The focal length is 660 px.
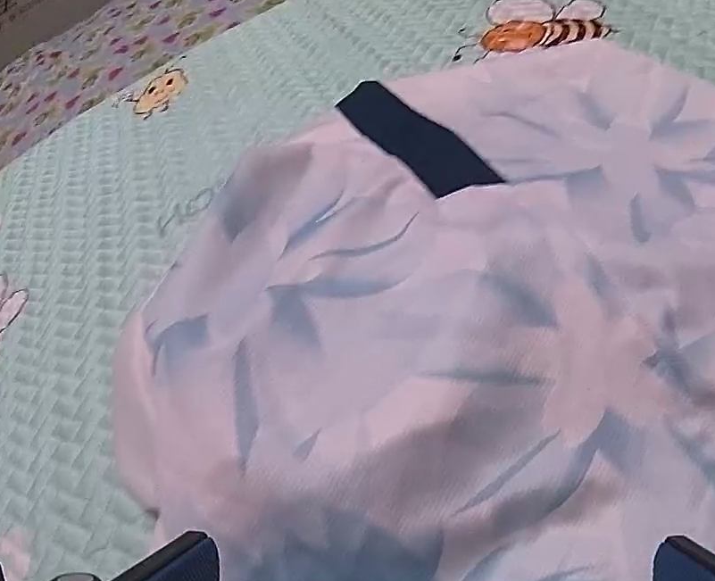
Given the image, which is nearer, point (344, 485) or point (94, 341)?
point (344, 485)

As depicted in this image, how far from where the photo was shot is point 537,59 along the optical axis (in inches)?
19.15

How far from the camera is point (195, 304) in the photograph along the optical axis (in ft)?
1.098

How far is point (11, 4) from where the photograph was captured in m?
2.011

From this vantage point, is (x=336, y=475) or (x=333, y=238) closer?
(x=336, y=475)

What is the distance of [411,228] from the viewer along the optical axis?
0.356 metres

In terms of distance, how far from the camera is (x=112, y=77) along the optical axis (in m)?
0.895

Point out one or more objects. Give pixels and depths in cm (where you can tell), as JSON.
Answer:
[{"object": "pale blue garment", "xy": [530, 352], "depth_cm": 29.8}, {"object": "dark navy band", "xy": [419, 143]}]

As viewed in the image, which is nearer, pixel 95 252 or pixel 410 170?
pixel 410 170

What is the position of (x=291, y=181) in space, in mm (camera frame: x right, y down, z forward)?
(-42, -68, 413)

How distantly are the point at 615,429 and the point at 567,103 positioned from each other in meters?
0.258

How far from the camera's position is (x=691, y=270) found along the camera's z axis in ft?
0.971

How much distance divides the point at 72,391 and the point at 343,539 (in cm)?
24.4

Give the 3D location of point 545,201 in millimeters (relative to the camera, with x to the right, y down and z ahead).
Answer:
(104, -52, 361)

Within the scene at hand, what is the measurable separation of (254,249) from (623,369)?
0.205 metres

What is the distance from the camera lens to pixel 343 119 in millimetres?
509

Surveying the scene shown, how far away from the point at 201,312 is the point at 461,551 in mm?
173

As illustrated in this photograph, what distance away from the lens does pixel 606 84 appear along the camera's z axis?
1.425 ft
